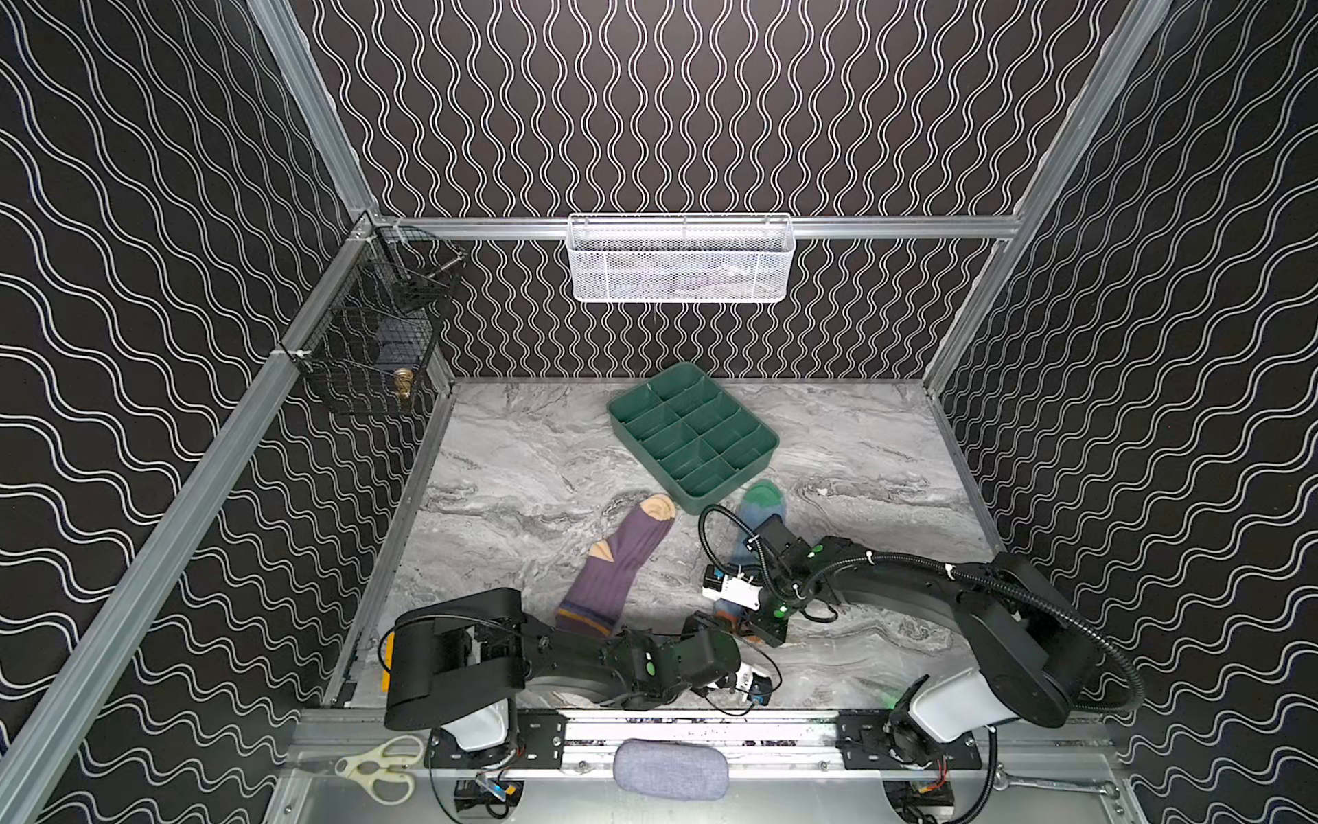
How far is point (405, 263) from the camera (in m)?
1.009
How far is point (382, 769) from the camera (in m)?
0.728
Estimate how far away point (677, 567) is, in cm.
93.8
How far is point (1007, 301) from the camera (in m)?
1.011
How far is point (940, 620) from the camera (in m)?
0.515
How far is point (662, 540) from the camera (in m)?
0.964
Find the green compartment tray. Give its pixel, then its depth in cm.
(688, 430), 105.4 cm
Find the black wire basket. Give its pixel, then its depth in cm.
(368, 336), 95.7 cm
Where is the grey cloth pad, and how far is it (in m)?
(667, 768), 0.710 m
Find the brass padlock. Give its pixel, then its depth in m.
(403, 378), 0.832 m
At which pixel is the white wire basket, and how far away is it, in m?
(750, 262), 0.874 m
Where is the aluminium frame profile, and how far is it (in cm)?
(349, 172), 85.9 cm
